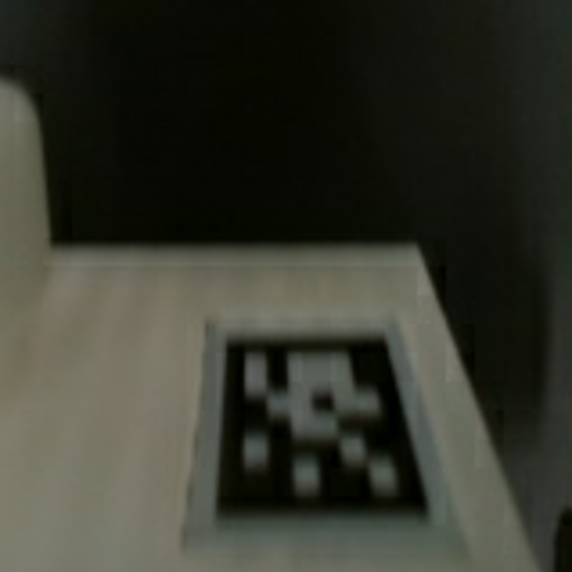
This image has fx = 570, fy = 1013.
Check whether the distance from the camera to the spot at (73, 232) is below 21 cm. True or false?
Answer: true
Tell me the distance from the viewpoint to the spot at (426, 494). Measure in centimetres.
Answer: approx. 5.4 cm
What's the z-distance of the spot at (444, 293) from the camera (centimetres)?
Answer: approx. 8.8 cm
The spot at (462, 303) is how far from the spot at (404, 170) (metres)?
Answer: approx. 0.016 m
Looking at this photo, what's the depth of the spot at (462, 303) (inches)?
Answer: approx. 3.5 in
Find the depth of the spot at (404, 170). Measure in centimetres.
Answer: approx. 8.3 cm
